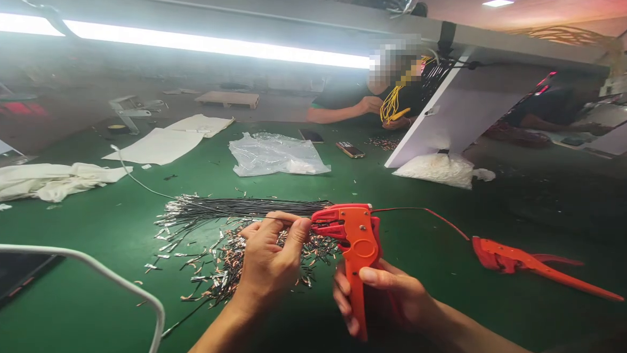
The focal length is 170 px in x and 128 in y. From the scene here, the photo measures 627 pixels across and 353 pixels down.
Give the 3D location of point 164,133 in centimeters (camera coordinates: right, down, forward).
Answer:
(-51.0, -19.5, 55.5)

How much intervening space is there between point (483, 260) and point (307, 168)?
1.333 feet

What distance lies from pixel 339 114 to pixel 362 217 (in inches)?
28.60

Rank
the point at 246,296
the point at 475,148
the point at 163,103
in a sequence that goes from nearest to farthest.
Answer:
the point at 246,296, the point at 163,103, the point at 475,148

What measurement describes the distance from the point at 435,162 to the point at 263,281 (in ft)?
1.688

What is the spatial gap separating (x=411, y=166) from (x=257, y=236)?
1.604 feet

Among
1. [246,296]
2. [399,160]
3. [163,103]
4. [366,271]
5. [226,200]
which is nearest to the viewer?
[246,296]

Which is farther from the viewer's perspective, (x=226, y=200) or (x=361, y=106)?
(x=361, y=106)

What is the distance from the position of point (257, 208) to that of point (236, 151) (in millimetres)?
232

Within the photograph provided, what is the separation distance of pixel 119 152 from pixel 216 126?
32.6 cm

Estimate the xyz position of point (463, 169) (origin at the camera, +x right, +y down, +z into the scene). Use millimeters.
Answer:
(391, -22, 462)

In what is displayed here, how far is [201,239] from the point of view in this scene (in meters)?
0.267

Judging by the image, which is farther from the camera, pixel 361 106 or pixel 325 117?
pixel 325 117

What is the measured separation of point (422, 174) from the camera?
1.578 ft

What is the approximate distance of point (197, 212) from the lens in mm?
306

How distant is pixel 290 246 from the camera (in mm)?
163

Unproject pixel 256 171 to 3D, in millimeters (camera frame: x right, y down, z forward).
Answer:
(-147, -16, 426)

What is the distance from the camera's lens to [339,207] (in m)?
0.194

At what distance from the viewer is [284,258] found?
151 mm

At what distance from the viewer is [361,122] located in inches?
37.40

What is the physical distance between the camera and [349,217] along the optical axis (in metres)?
0.189

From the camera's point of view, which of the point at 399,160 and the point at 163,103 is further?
the point at 163,103

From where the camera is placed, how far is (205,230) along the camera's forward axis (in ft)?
0.930
